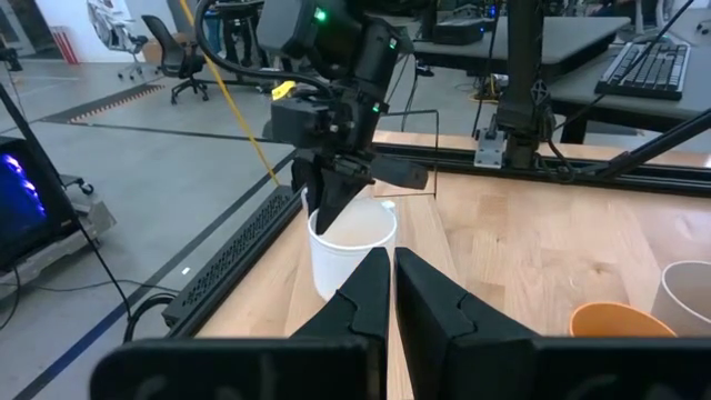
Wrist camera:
The gripper's remaining advance to be level with the small orange cup at (x=601, y=320) is 6.5 inches.
The gripper's remaining advance to be level with the rounded grey-beige cup at (x=682, y=315) is 6.1 inches.
To point right at the rounded grey-beige cup at (x=682, y=315), the image-frame shift for the gripper is down.
Measured against the claw, the rounded grey-beige cup at (x=682, y=315) lies right.
For the TCP to aim directly at the small orange cup at (x=601, y=320), the required in-plane correction is 8.1 inches to the right and 5.9 inches down.
